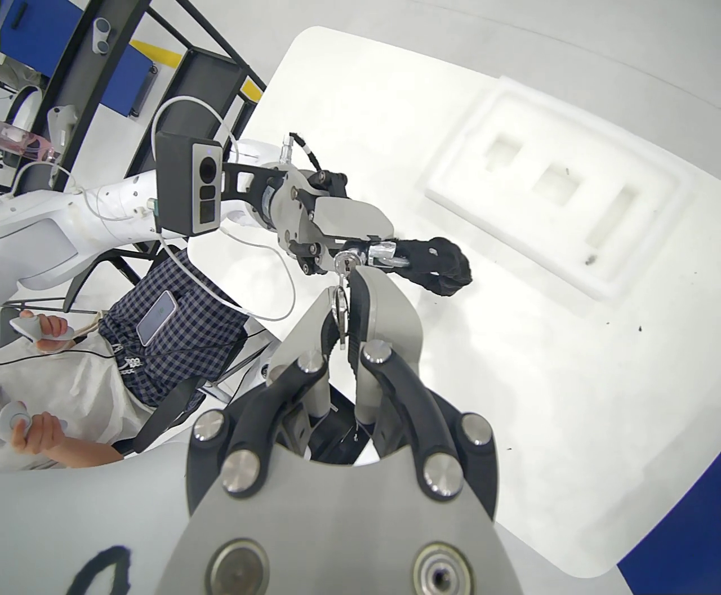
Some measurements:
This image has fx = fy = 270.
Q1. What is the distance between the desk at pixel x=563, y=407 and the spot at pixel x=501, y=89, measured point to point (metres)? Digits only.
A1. 0.501

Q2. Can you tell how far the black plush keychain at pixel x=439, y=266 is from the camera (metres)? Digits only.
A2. 0.193

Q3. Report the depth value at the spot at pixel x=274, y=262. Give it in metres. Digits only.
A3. 0.564

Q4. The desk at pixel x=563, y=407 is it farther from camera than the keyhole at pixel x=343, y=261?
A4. yes

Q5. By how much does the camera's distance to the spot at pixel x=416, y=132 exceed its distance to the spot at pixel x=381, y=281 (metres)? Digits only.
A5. 0.362

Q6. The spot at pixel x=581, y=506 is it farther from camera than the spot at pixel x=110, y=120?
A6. no

